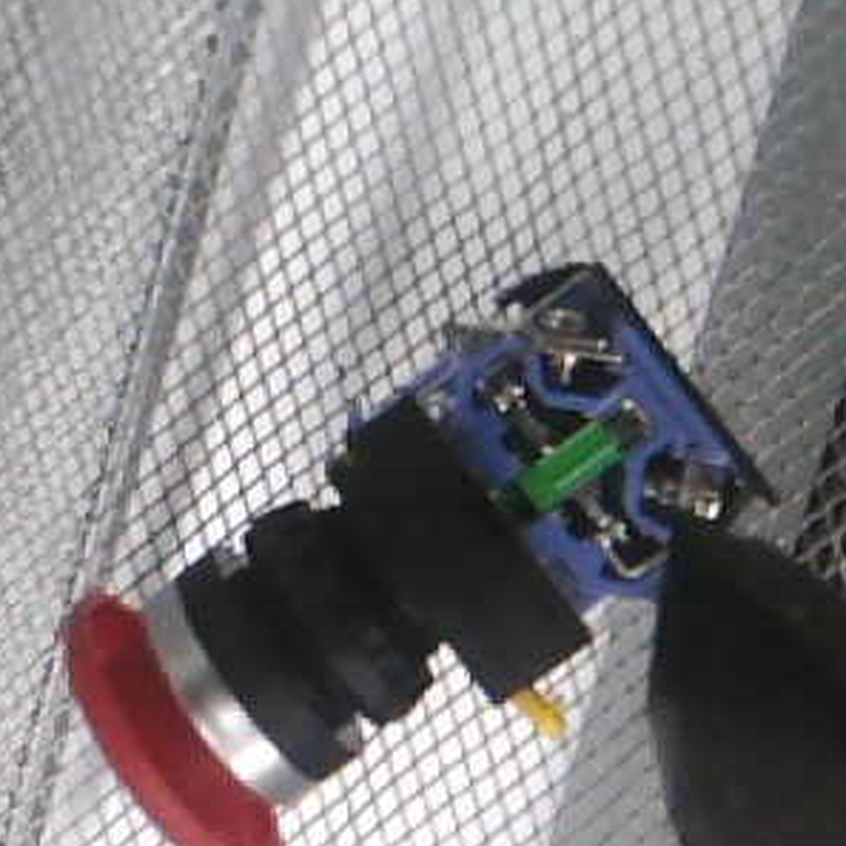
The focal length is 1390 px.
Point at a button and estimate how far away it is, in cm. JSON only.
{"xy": [417, 576], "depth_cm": 18.1}
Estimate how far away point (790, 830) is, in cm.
9.1
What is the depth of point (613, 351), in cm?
18.2
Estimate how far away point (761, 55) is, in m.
0.257
